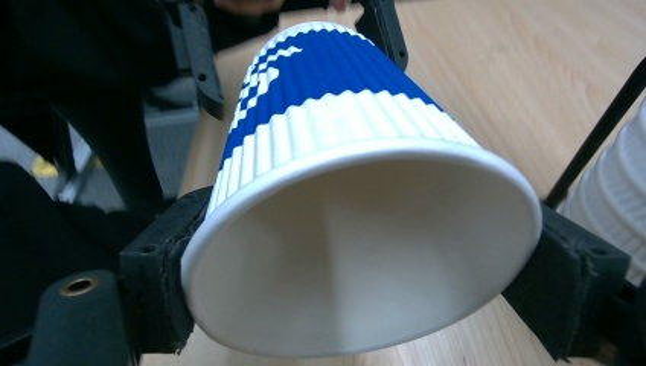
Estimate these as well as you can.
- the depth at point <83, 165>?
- I'd say 1.256 m.
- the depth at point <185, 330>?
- I'd say 0.066 m.
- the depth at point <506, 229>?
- I'd say 0.069 m.
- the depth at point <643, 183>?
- I'd say 0.121 m.
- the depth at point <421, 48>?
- I'd say 0.363 m.
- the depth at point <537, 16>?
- I'd say 0.384 m.
